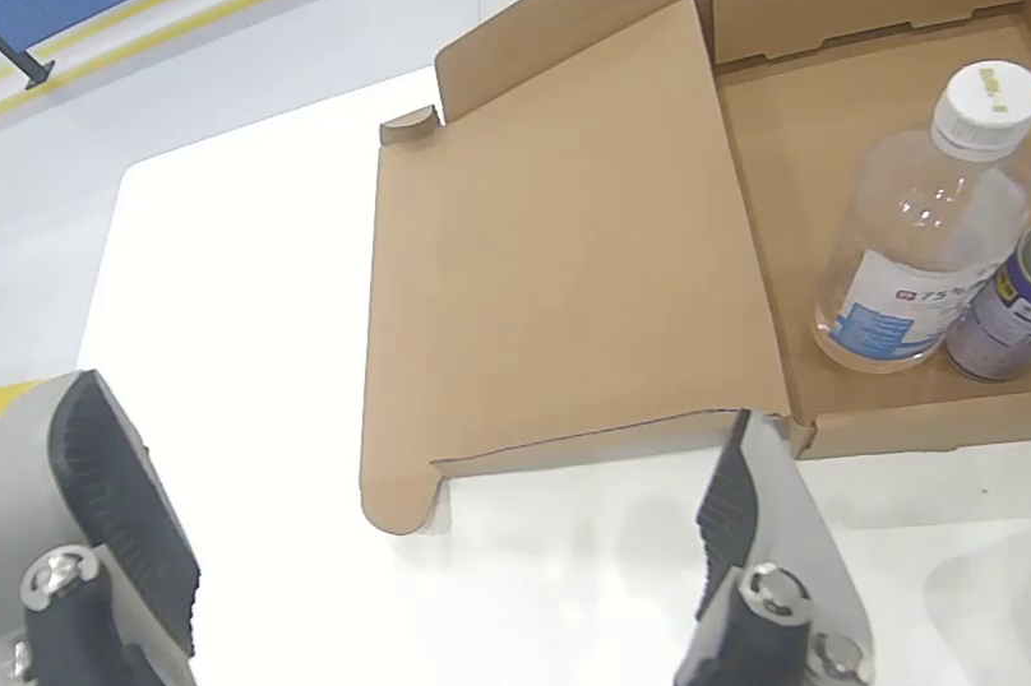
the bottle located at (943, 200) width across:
0.062 m
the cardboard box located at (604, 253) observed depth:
0.381 m
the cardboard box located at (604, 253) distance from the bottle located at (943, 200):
0.180 m
